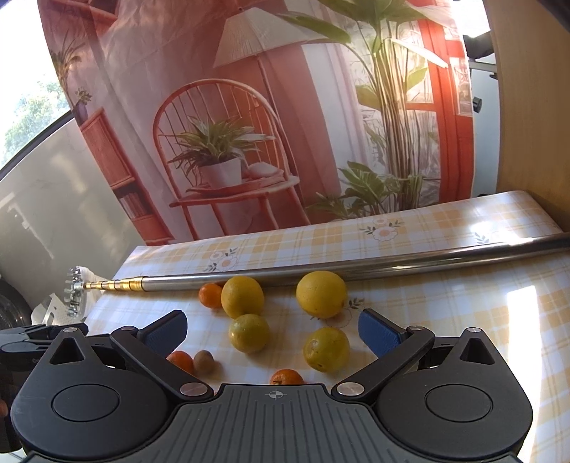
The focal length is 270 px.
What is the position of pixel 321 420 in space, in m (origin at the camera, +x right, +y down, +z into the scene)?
(0.009, 0.034, 0.045)

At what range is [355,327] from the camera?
28.5 cm

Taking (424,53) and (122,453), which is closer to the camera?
(122,453)

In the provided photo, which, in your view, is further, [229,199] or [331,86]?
[229,199]

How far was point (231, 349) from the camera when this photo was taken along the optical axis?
0.316 meters

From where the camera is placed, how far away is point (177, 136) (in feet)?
2.298

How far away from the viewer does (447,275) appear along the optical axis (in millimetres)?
283

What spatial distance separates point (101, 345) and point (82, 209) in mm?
1338

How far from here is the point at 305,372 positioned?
0.861 feet

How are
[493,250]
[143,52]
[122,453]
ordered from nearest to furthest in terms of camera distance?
[122,453], [493,250], [143,52]

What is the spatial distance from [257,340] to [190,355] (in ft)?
0.354

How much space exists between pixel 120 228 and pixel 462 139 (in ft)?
4.706

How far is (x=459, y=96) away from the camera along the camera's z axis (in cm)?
42.8

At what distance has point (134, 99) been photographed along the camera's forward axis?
633mm

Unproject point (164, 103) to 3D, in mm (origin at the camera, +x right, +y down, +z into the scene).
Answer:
(-308, -415, 630)

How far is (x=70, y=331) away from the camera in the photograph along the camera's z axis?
2.86 inches

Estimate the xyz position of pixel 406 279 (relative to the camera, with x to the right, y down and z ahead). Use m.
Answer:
(0.168, 0.038, 0.307)

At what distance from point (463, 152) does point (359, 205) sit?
335 mm

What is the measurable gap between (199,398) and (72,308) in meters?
0.766

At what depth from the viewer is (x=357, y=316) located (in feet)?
0.965

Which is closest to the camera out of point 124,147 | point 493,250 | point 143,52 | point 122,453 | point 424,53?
point 122,453

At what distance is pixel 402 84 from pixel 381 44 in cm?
10.4

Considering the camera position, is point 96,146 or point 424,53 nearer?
point 424,53
